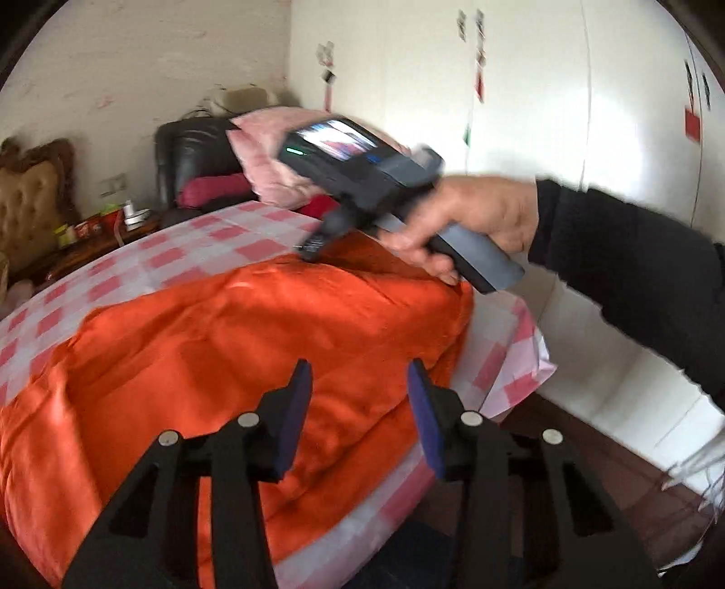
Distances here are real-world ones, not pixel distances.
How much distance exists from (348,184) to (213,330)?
14.7 centimetres

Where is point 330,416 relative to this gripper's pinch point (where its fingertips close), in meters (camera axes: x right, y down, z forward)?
(-0.016, 0.027, 0.006)

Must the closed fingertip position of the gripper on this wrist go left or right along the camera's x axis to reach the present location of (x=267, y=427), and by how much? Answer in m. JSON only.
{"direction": "left", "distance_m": 0.028}

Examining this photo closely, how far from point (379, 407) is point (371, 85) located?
1.261 meters

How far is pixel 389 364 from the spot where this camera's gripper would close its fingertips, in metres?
0.041

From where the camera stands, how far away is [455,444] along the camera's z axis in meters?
0.070

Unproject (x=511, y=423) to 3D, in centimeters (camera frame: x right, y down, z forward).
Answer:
(56.1, 47.2, 86.1)

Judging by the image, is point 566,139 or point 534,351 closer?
point 534,351

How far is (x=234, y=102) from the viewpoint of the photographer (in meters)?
0.995

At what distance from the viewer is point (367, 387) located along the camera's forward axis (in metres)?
0.153

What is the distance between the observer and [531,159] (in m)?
0.666

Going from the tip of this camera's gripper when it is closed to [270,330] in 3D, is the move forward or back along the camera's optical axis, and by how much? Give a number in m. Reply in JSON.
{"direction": "forward", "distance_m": 0.070}

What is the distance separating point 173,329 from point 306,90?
1.572 metres

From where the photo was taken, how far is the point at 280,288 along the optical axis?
231mm

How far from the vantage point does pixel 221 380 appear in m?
0.160

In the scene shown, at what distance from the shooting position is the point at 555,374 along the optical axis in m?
0.849

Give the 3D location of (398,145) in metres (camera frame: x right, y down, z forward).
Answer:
(0.141, -0.593, 0.961)

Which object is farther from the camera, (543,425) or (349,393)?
(543,425)

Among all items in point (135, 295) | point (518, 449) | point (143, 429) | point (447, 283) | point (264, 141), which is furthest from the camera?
point (264, 141)

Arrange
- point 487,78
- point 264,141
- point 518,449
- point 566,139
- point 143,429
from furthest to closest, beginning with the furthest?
point 264,141
point 487,78
point 566,139
point 143,429
point 518,449

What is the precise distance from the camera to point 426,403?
0.090m

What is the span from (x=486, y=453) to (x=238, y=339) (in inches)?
7.09

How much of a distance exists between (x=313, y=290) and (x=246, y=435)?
0.167m

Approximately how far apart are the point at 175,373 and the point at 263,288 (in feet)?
0.349

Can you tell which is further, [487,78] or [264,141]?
[264,141]

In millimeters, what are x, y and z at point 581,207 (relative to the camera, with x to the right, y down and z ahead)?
(155, -64, 144)

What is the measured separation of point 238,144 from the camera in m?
0.928
